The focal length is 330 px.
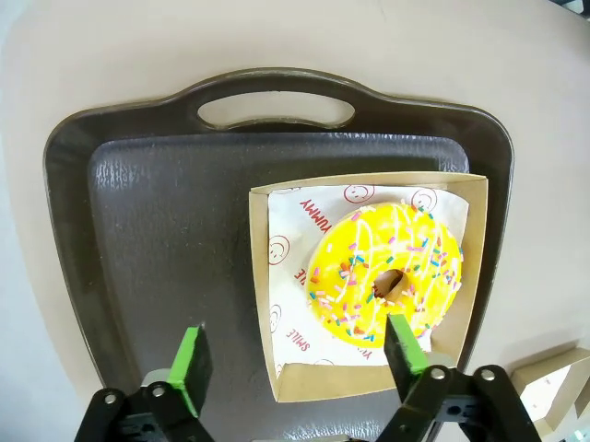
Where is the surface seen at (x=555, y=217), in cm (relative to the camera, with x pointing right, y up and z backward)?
(21.4, 0.6, -21.4)

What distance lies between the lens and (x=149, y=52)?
17.0 centimetres

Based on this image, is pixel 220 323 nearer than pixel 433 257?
No

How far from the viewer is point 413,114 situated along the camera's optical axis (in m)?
0.170

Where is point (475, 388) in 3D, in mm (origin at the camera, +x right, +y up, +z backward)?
(56, -51, -84)

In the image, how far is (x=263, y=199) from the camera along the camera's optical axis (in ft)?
0.586

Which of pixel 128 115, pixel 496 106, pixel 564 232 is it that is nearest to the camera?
pixel 128 115

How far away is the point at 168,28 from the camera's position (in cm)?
16.6

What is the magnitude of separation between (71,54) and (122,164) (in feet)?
0.289

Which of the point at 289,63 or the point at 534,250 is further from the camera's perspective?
the point at 534,250

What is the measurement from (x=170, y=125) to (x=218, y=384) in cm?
19.7

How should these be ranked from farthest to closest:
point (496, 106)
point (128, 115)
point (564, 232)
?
point (564, 232), point (496, 106), point (128, 115)

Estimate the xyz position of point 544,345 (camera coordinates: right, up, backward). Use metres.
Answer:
(0.257, -0.124, -0.258)

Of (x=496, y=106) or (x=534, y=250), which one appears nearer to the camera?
(x=496, y=106)

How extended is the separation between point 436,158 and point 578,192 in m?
0.153

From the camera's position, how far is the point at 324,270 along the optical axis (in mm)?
175

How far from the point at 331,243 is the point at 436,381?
98 millimetres

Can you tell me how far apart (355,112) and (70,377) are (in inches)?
13.13

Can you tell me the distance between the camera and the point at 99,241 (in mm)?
202

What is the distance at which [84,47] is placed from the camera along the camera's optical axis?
16.5 centimetres

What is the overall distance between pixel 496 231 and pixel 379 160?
0.089 metres

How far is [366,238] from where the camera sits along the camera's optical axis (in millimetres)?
168

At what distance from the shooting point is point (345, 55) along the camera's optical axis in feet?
0.578
